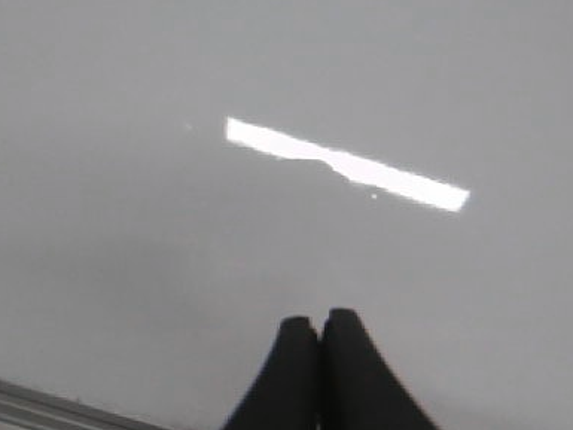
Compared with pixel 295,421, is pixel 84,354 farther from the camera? Yes
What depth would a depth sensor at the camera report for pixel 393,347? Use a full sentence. Pixel 393,347 lies at roughly 25 cm from the camera.
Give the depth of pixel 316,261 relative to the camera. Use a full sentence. The range from the camera to pixel 316,261 is 25 cm.
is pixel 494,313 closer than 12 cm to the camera No
